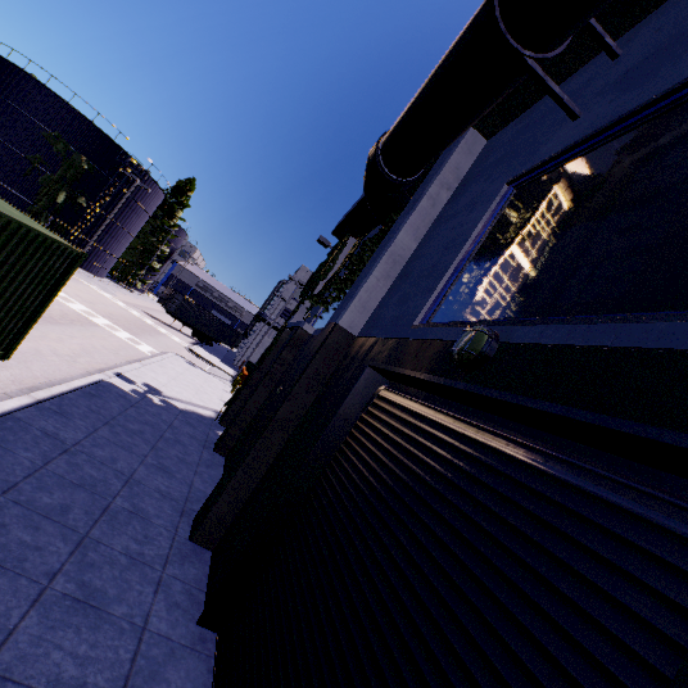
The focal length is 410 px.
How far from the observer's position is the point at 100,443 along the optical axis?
29.8 feet

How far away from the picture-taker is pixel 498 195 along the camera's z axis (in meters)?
6.06

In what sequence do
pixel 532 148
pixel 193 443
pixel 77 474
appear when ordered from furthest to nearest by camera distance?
pixel 193 443 > pixel 77 474 > pixel 532 148

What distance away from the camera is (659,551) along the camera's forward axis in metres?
1.85

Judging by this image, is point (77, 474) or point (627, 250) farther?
point (77, 474)

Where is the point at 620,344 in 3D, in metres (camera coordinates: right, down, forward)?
(1.67, 0.01, 2.45)

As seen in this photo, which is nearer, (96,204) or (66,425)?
(66,425)

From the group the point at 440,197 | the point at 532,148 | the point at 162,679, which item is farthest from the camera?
the point at 440,197

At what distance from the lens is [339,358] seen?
814cm

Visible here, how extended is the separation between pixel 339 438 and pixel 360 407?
55 centimetres

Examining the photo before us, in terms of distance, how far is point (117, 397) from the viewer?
1260 centimetres

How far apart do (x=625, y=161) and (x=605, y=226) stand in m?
0.90

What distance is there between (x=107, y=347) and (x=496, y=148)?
716 inches

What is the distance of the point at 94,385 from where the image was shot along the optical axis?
12309 mm

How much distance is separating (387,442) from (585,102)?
5.02 m

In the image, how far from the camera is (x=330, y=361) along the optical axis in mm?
8092

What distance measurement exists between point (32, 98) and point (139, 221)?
1338 cm

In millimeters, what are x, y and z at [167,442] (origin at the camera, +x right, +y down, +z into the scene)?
(-4990, 2807, 11630)

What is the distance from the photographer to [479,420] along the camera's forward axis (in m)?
3.75

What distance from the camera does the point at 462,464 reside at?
11.3ft

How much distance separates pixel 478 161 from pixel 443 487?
7202 mm

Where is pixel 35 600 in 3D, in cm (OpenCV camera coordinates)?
(-345, 287, 455)

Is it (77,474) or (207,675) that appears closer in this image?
(207,675)
